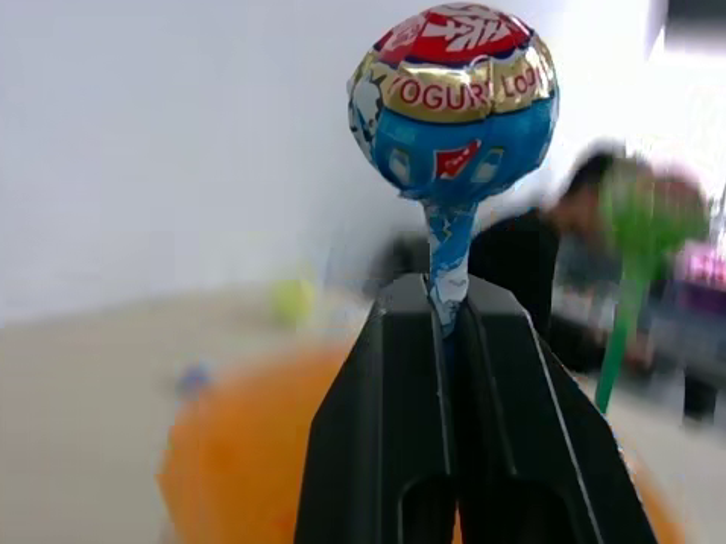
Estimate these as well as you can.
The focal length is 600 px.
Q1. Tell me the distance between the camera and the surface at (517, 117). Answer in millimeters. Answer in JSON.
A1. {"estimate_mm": 81}

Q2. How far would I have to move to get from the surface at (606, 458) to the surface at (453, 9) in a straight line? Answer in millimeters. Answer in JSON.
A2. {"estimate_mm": 67}

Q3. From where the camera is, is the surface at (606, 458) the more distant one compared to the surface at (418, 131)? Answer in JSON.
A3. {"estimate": false}

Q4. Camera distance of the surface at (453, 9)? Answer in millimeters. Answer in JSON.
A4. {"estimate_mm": 90}

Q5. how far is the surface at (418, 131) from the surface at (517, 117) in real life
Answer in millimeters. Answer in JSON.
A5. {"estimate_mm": 14}

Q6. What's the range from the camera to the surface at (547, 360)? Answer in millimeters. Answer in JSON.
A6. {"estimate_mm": 72}

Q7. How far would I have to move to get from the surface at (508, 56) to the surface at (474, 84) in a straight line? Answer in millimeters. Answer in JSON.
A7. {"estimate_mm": 7}

